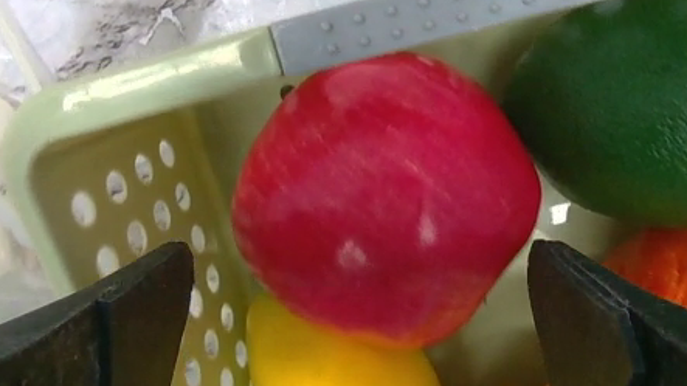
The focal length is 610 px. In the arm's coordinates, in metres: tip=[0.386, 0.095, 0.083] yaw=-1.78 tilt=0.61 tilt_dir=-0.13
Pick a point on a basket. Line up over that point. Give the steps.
Basket: pixel (90, 121)
Where the gripper would land: (359, 252)
Error right in the picture ≈ -0.051 m
Error up in the picture ≈ 0.035 m
Picture right, in the arm's axes = (cos(yaw), sin(yaw)) = (cos(-1.78), sin(-1.78)) = (-0.208, -0.978)
Picture up, in the arm's axes = (-sin(yaw), cos(yaw)) = (0.978, -0.208)
Move = error right × picture right + error up × picture up = -0.051 × (-0.208, -0.978) + 0.035 × (0.978, -0.208) = (0.045, 0.043) m
Target = tip + move = (0.386, 0.095) + (0.045, 0.043) = (0.431, 0.138) m
Length of the move = √(0.045² + 0.043²) = 0.062 m
Lined up before the move (within 0.02 m)? 0.062 ≥ 0.02, so no
